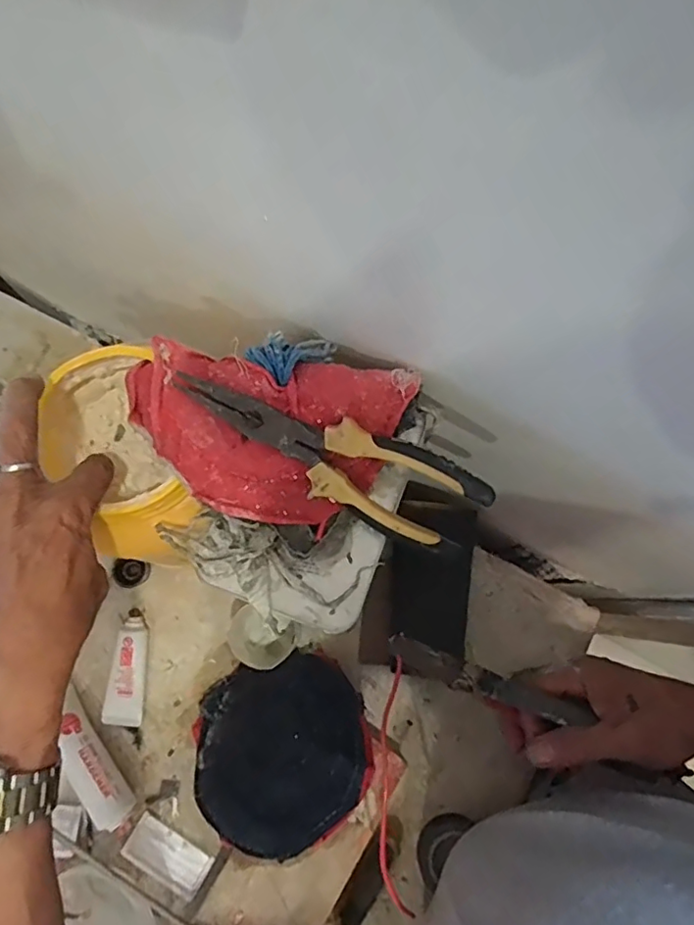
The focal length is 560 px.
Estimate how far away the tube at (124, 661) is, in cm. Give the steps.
Opposite edges: (135, 608), (121, 727)
Real size ~ 11.3 cm
Apparent size = sqrt((135 - 121)**2 + (727 - 608)**2) = 120 px
Distance from the camera = focal length * real size / apparent size = 560 * 11.3 / 120 = 52.7 cm
